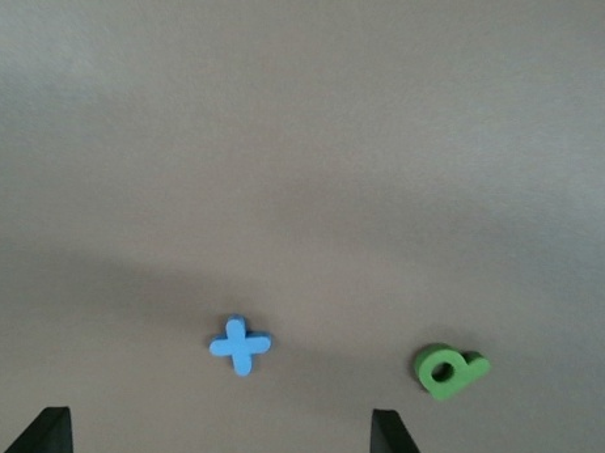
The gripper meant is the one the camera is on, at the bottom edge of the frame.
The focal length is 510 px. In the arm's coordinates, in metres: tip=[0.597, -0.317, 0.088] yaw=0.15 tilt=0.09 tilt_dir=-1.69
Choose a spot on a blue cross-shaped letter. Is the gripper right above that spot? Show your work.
Blue cross-shaped letter: pixel (238, 344)
Going straight down, the gripper lands at: (236, 339)
Offset right in the image ≈ 0.001 m
Offset up in the image ≈ -0.003 m
Image right, in the arm's axes = (cos(yaw), sin(yaw)) = (cos(0.15), sin(0.15)) = (0.989, 0.149)
Image up, in the arm's axes = (-sin(yaw), cos(yaw)) = (-0.149, 0.989)
Move = offset right * image right + offset up * image up = 0.001 * (0.989, 0.149) + (-0.003) * (-0.149, 0.989) = (0.001, -0.003) m
New position = tip + move = (0.597, -0.317) + (0.001, -0.003) = (0.598, -0.320) m
Length of the move = sqrt(0.001^2 + (-0.003)^2) = 0.003 m
Lined up (within 0.02 m)? 0.003 < 0.02, so yes
